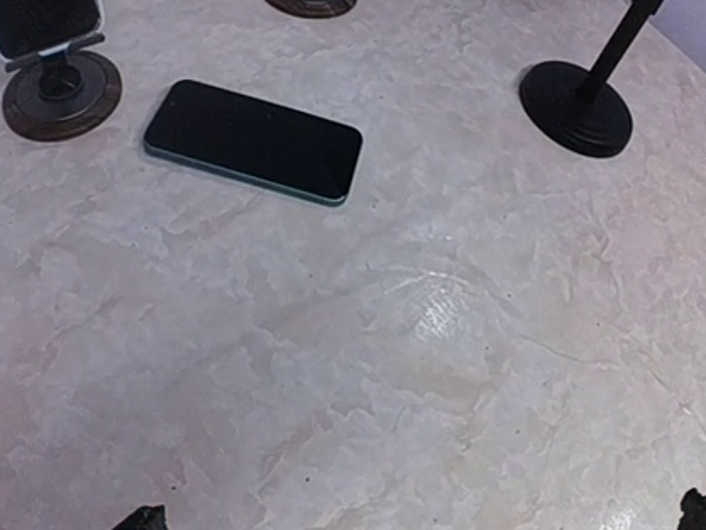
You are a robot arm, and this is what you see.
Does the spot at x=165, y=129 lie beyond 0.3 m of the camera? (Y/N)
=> Y.
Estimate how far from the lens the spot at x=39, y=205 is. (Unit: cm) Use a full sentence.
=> Along the camera's viewing axis, the spot at x=39, y=205 is 35.2 cm out.
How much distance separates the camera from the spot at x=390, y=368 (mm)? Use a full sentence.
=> The z-distance from the camera to the spot at x=390, y=368 is 344 mm.
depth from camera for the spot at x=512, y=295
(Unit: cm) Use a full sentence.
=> The camera is separated from the spot at x=512, y=295 by 38.7 cm.
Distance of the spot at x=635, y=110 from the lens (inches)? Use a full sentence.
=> The depth of the spot at x=635, y=110 is 21.1 in.
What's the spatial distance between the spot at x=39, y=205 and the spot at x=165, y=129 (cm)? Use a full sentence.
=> Between the spot at x=39, y=205 and the spot at x=165, y=129, the distance is 10.0 cm.
